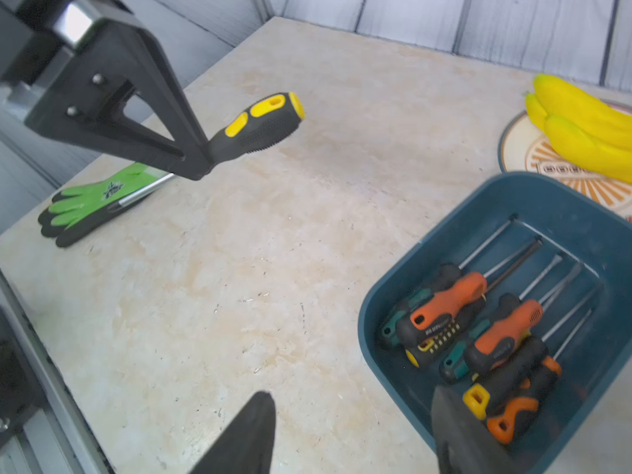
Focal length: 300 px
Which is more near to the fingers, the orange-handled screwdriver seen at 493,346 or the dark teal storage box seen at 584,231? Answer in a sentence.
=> From the fingertips, the nearer of the orange-handled screwdriver seen at 493,346 and the dark teal storage box is the orange-handled screwdriver.
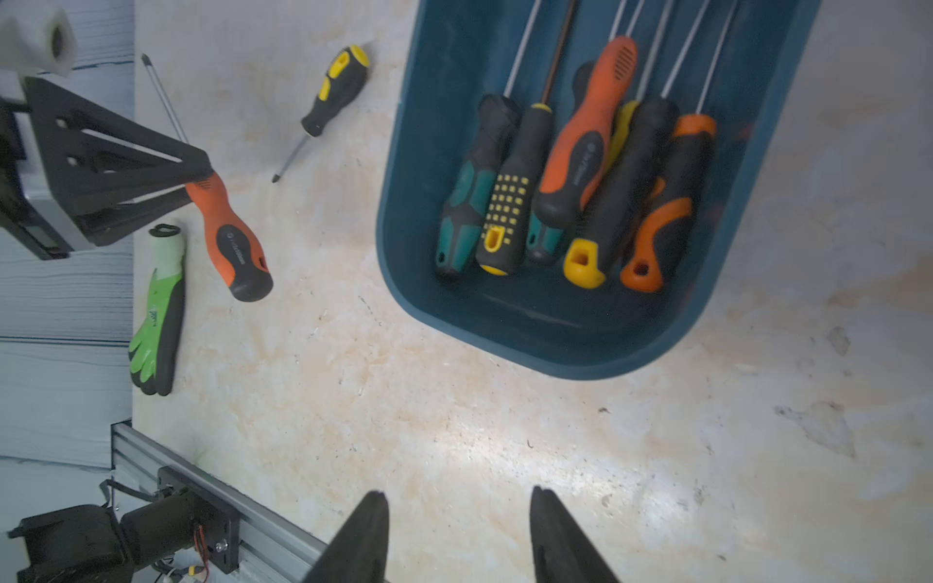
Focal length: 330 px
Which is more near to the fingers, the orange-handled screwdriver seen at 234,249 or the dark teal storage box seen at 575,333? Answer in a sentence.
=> From the fingertips, the nearer of the orange-handled screwdriver seen at 234,249 and the dark teal storage box is the dark teal storage box.
